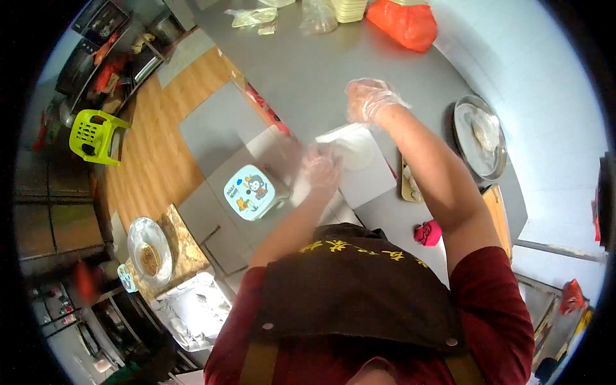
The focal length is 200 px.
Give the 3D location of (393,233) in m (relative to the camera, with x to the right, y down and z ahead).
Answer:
(0.266, 0.106, 0.613)

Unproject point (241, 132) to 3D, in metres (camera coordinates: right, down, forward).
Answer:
(-0.519, -0.493, 1.288)

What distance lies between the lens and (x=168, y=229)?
80.2 cm

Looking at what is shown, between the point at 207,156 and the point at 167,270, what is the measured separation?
0.921 m

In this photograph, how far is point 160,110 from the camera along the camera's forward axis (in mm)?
1300

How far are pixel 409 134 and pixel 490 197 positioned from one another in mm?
647

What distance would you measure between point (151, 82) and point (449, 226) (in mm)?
2747

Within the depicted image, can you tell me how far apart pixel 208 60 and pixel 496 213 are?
2.206m

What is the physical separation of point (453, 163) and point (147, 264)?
1287 mm

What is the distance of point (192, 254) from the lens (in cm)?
80.9

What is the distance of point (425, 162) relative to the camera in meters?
0.227

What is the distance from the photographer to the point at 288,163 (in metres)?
1.284

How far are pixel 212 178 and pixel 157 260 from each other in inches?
30.87

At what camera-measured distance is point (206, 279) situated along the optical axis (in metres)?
0.778

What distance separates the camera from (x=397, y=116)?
22.9cm

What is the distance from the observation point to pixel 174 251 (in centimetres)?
81.0

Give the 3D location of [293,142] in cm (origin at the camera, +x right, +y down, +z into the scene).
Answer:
(-13.7, -39.8, 127.6)

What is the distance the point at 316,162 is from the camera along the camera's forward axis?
18.86 inches
